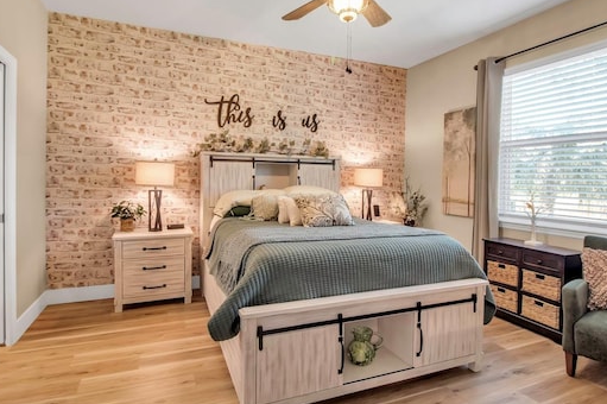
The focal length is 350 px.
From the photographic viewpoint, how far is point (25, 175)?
2.98 metres

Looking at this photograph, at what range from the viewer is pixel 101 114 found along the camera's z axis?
3.64 meters

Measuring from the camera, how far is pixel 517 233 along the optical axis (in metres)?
3.60

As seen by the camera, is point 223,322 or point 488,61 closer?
point 223,322

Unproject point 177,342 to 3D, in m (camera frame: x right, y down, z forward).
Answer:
(-1.00, 1.11, 2.81)

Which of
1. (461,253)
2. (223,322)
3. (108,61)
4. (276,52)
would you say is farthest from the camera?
(276,52)

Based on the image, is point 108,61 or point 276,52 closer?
point 108,61

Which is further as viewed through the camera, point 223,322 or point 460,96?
point 460,96

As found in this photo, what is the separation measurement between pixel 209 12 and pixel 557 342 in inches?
168

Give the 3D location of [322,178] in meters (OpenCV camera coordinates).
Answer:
(0.24, -0.30, 4.44)

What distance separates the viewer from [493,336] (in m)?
2.96

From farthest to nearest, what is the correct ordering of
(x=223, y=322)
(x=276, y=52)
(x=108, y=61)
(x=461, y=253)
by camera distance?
(x=276, y=52)
(x=108, y=61)
(x=461, y=253)
(x=223, y=322)

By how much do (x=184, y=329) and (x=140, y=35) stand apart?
308 centimetres

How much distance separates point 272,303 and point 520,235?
9.58ft

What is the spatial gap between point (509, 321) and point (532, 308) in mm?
303

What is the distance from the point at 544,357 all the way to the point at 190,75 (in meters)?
4.25

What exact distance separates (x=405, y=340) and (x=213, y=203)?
2477mm

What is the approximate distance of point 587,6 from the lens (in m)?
2.90

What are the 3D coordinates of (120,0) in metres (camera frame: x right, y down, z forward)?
(-1.69, -1.87, 3.14)

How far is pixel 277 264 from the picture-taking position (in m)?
1.94

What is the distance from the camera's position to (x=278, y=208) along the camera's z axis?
339 centimetres

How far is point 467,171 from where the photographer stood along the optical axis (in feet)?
13.2

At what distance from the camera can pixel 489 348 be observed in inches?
109
